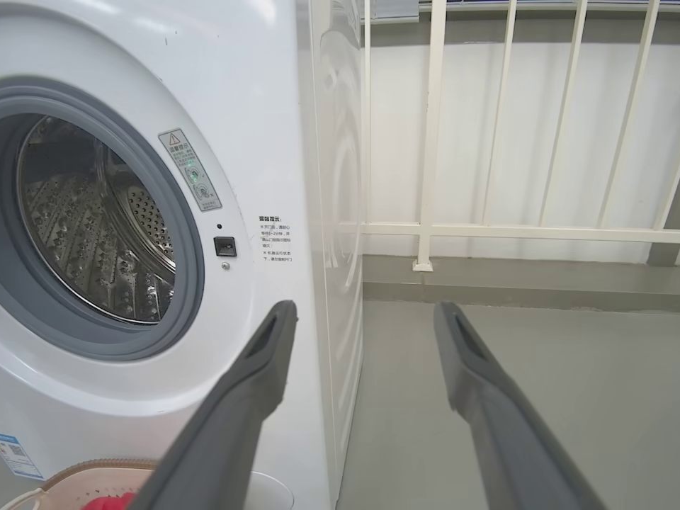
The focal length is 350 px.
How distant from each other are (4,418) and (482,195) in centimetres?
141.8

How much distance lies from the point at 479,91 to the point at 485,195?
1.177ft

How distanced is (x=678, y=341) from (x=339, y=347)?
107.8 centimetres

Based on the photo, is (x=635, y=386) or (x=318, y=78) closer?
(x=318, y=78)

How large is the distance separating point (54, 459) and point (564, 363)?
1.13 meters

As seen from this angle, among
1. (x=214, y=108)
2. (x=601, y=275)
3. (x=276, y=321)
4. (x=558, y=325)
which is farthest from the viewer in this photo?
(x=601, y=275)

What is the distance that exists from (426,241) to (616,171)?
2.070ft

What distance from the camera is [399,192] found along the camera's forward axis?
4.357ft

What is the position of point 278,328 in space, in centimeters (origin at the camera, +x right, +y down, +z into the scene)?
(-1.7, 2.0, 9.3)

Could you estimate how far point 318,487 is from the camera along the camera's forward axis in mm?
474

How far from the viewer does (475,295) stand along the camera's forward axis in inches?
46.43

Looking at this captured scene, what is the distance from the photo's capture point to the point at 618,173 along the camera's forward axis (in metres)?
1.07

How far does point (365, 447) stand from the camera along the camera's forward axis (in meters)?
0.66

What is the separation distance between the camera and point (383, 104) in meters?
1.25

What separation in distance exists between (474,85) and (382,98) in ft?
1.05

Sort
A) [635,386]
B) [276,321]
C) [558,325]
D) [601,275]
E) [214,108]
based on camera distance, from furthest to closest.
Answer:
1. [601,275]
2. [558,325]
3. [635,386]
4. [214,108]
5. [276,321]

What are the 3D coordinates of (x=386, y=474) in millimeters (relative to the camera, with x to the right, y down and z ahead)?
(84, 405, 605)

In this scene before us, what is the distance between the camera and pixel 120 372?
48.0 centimetres

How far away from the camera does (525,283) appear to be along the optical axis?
3.867ft

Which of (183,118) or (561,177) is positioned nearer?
(183,118)

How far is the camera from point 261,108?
311 millimetres

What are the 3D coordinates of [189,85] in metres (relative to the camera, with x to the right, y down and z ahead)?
(-0.130, -0.146, 0.315)

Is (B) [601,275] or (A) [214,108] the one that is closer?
(A) [214,108]
